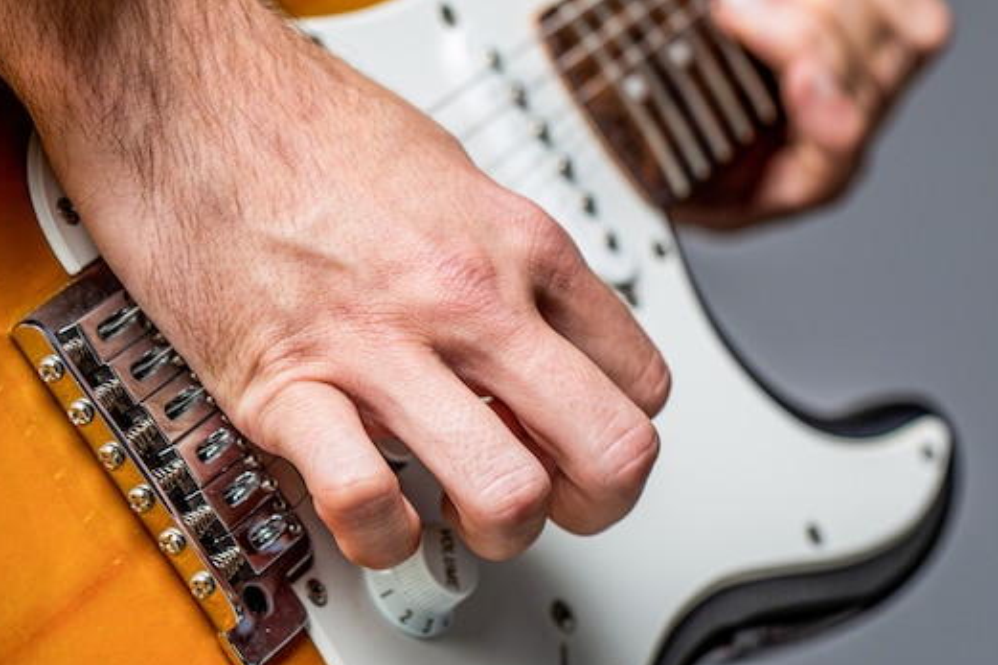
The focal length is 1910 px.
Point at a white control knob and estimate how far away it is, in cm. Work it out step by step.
Pixel: (426, 583)
Opposite edges: (389, 621), (462, 543)
Apparent span = sqrt((462 - 389)**2 + (621 - 543)**2) = 107 px
True span ~ 2.2 cm
Distance = focal length * true span / apparent span = 1910 * 2.2 / 107 = 39.3 cm
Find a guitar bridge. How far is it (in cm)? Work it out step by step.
Pixel: (175, 460)
Opposite edges: (64, 292), (294, 637)
Apparent span = sqrt((294 - 64)**2 + (637 - 292)**2) = 415 px
True span ~ 8.1 cm
Distance = focal length * true span / apparent span = 1910 * 8.1 / 415 = 37.3 cm
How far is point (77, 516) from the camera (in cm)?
36.7
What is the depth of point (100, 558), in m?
0.366
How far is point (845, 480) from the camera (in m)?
0.479
